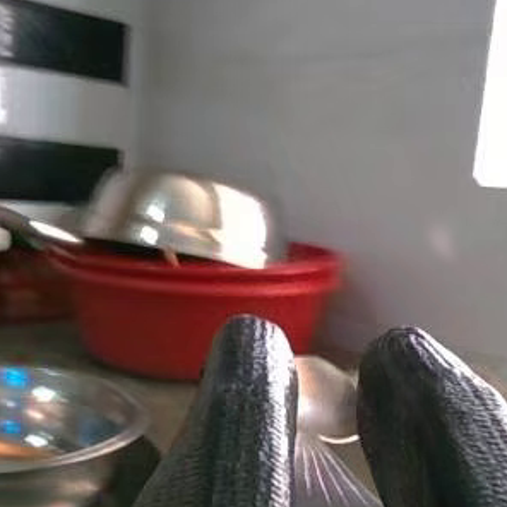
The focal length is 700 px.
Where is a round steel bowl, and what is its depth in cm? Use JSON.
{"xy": [151, 209], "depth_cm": 60.7}
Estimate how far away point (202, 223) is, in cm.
60.2
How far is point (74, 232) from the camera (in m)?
0.59
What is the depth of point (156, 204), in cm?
60.9
